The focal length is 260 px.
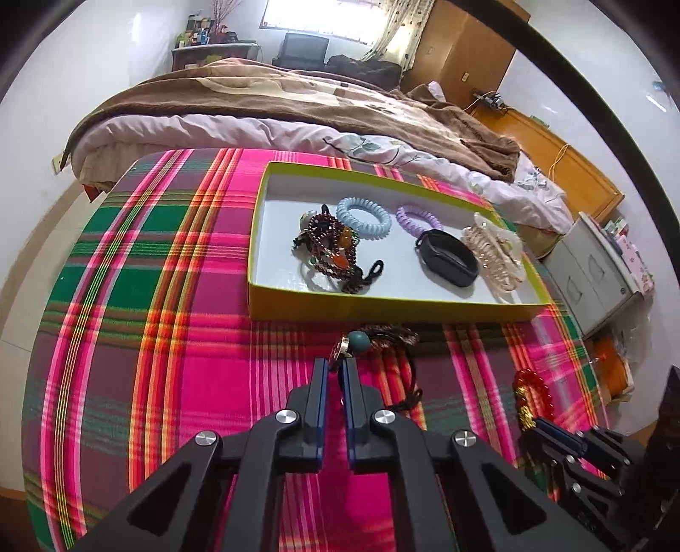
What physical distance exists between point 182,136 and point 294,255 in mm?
504

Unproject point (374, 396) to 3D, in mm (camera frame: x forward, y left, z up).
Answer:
(94, -14, -38)

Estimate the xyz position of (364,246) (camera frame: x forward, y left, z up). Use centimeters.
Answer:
(21.6, -2.3, 4.2)

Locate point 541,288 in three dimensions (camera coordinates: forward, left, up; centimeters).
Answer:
(21.5, -21.7, 0.9)

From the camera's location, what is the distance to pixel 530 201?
736 mm

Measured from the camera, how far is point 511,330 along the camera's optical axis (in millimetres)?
211

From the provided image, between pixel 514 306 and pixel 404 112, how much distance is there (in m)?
1.249

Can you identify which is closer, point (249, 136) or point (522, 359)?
point (522, 359)

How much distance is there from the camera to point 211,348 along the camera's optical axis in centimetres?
13.5

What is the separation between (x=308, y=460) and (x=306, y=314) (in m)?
0.094

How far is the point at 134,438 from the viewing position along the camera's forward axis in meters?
0.090

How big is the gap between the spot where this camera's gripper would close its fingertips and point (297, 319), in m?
0.040

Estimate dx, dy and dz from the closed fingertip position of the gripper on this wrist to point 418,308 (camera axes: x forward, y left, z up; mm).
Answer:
(30, -52, 27)

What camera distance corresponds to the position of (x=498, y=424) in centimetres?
14.9

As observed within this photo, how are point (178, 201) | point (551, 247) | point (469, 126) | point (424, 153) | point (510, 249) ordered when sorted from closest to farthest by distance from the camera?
1. point (178, 201)
2. point (510, 249)
3. point (424, 153)
4. point (551, 247)
5. point (469, 126)

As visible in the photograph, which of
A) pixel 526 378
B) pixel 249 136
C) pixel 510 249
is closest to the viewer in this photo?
pixel 526 378

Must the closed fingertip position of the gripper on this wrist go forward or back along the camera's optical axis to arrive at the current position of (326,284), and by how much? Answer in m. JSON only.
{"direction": "forward", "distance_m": 0.051}

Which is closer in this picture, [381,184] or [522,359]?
[522,359]

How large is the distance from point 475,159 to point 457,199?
81.0 centimetres

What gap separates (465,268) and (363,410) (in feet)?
0.570

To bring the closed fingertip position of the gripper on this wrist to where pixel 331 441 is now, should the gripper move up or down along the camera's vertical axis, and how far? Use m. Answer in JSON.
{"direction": "down", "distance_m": 0.041}

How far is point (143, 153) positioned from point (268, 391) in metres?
0.630

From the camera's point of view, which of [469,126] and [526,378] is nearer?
[526,378]

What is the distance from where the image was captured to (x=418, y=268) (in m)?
0.219

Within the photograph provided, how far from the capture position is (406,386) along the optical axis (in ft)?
0.505

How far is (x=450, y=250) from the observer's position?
0.809 ft

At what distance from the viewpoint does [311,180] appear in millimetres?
234
